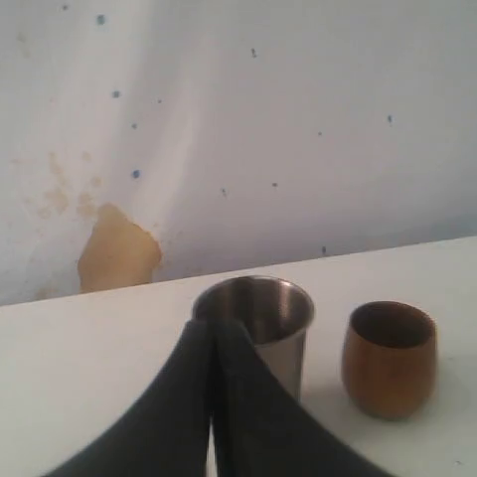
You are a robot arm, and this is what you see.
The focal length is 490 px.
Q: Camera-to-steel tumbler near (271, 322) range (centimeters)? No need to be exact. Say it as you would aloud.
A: forty-two centimetres
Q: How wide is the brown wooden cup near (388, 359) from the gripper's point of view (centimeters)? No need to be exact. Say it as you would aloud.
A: seven centimetres
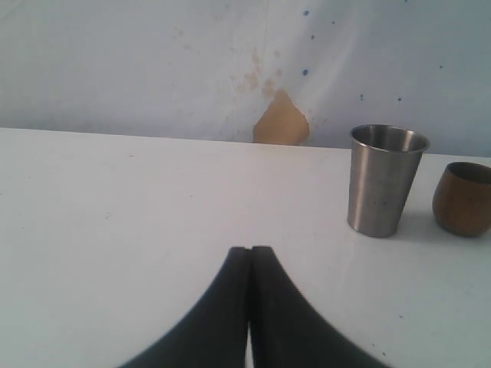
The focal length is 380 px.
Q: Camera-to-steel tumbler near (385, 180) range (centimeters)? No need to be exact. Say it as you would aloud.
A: forty-four centimetres
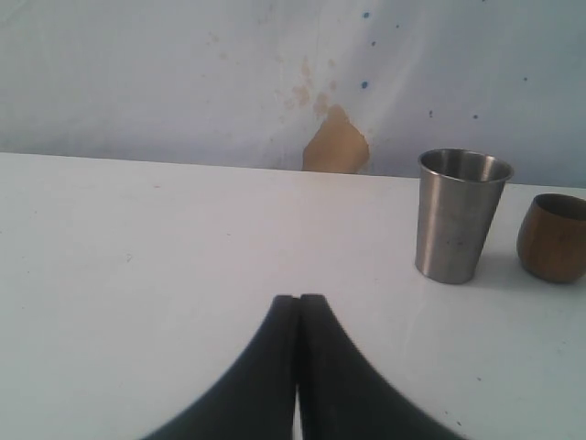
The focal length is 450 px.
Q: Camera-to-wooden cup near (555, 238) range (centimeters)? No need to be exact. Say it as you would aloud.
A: forty-five centimetres
